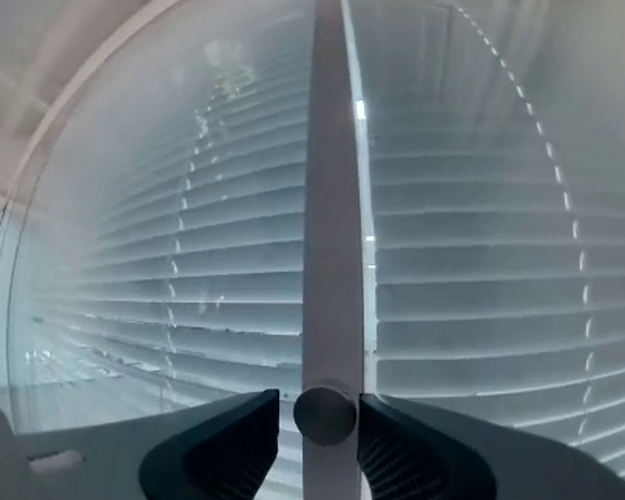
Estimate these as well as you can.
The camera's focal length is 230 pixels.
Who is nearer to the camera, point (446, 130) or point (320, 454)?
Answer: Point (320, 454).
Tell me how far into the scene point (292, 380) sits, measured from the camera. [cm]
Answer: 14.4 cm.
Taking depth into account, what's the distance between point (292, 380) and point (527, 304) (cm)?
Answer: 16.0 cm.
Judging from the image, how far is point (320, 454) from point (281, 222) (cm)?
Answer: 15.6 cm.
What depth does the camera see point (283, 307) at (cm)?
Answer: 16.2 cm.
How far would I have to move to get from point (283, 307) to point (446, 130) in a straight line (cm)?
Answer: 18.1 cm.
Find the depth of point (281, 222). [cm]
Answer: 18.3 cm.
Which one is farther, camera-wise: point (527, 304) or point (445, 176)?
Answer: Point (445, 176).
